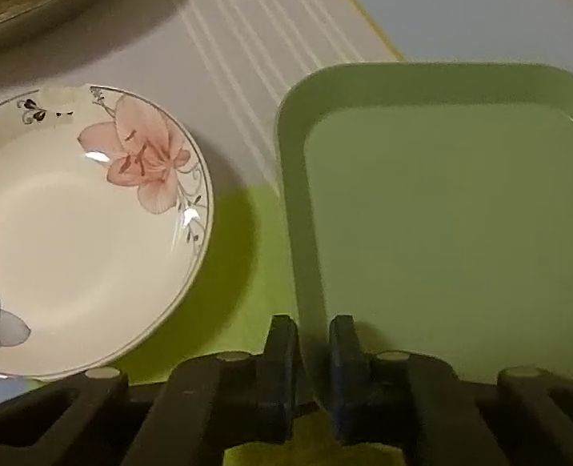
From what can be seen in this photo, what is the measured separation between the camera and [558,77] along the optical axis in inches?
8.75

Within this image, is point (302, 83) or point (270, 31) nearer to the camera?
point (302, 83)

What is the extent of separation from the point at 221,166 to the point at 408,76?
3.11 inches

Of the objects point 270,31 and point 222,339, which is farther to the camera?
point 270,31

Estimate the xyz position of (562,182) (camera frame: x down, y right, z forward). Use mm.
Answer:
(-18, 105, 209)

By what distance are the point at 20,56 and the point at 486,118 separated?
19.7cm

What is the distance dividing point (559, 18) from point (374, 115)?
0.13 m

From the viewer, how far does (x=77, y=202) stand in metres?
0.20

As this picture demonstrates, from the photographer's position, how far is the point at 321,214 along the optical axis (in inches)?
7.83

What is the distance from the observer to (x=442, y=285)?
0.19 m

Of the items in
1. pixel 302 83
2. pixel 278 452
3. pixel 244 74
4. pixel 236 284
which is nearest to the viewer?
pixel 278 452

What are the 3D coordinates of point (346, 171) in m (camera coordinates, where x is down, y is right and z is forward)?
(-0.021, 0.021, 0.207)

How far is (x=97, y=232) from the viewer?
194mm

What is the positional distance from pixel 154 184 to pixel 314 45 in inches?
3.77

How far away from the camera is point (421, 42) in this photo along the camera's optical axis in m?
0.25

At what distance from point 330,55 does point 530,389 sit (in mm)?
182

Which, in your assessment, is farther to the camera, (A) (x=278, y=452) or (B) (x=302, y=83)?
(B) (x=302, y=83)

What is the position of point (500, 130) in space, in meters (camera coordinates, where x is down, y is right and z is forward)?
(-0.039, 0.083, 0.219)

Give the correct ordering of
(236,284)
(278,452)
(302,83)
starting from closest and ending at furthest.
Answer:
(278,452), (236,284), (302,83)

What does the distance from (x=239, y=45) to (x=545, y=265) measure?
149mm

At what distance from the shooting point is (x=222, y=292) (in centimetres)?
18.8

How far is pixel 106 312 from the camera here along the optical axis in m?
0.18

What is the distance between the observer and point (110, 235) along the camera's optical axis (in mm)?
193
